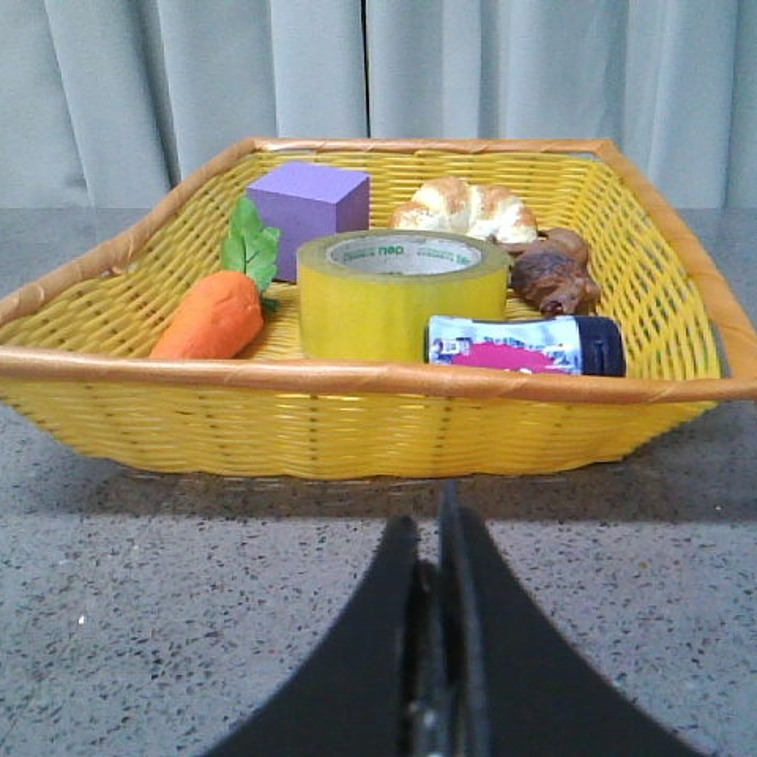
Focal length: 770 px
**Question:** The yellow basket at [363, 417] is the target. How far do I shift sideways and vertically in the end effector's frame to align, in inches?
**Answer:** 0.9 left, 1.6 down

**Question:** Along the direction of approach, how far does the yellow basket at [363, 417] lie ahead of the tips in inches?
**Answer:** 5.6

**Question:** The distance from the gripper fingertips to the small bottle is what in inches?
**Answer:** 7.7

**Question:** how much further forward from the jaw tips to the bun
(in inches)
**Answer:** 15.9

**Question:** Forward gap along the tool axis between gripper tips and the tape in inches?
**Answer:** 9.7

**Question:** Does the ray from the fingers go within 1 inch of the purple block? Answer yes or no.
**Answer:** no

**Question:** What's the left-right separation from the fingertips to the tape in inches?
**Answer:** 0.5 left

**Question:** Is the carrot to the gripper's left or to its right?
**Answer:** left

